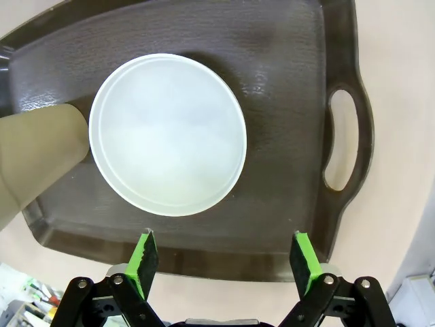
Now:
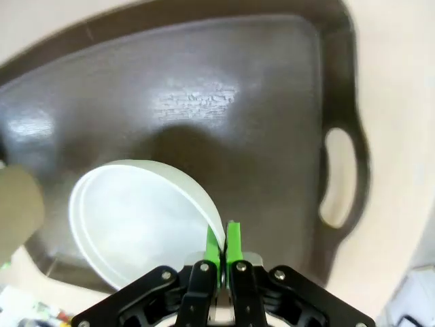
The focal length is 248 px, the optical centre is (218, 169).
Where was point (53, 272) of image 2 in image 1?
[48, 241]
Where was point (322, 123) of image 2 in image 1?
[326, 84]
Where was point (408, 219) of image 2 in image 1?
[409, 195]
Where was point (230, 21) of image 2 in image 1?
out of view
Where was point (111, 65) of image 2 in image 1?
[132, 24]
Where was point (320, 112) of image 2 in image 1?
[325, 76]
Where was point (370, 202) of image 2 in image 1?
[372, 172]
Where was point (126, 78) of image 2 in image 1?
[146, 35]
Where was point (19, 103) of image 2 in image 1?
[35, 61]
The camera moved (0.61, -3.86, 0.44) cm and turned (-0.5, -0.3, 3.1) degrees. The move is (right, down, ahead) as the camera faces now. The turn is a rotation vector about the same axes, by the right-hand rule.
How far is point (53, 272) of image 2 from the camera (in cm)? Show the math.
In image 1: (48, 241)
Lens distortion: too large to triangulate
Depth by eye ≈ 28.5 cm
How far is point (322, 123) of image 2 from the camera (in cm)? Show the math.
In image 1: (326, 84)
Lens distortion: too large to triangulate
Depth by eye ≈ 17.6 cm
